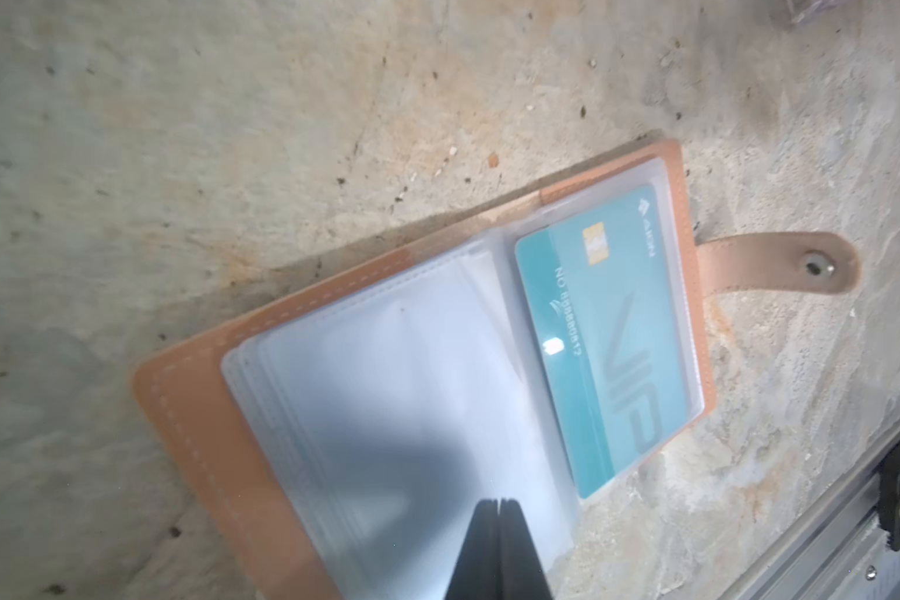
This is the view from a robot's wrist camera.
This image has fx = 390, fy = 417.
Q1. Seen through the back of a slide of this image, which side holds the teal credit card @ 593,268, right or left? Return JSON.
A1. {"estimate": "left"}

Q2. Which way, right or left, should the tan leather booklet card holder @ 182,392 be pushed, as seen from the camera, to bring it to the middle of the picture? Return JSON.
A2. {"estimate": "right"}

